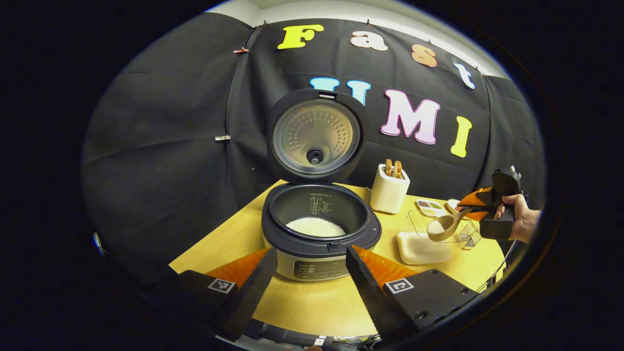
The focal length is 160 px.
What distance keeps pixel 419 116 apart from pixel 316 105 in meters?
0.715

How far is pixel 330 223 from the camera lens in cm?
41.1

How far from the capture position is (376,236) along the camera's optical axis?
23.7cm

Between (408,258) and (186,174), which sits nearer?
(408,258)

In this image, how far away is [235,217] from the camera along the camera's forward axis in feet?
1.502

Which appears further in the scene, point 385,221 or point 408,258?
point 385,221

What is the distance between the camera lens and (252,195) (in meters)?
0.942

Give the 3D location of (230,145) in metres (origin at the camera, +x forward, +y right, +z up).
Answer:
(0.816, -0.498, 0.223)

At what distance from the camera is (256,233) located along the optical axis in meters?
0.401

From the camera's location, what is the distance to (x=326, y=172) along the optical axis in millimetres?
396

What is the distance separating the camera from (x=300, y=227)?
381 millimetres

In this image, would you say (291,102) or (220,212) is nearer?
(291,102)

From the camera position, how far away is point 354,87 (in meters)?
0.679

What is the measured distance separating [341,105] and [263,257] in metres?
0.322

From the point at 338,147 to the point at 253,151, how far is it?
0.647 meters

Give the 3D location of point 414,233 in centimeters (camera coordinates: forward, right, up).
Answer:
(39.2, 32.0, -20.0)

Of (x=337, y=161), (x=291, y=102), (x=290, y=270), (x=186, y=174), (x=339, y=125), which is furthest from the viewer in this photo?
(x=186, y=174)

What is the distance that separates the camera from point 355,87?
26.79 inches

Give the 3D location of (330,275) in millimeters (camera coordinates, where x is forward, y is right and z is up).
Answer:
(234, 31, -204)

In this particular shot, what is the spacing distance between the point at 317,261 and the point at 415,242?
0.333m

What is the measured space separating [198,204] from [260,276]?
824 millimetres

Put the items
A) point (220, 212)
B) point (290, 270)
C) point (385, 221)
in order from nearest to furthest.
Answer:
point (290, 270) → point (385, 221) → point (220, 212)

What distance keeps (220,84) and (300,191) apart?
0.856 metres
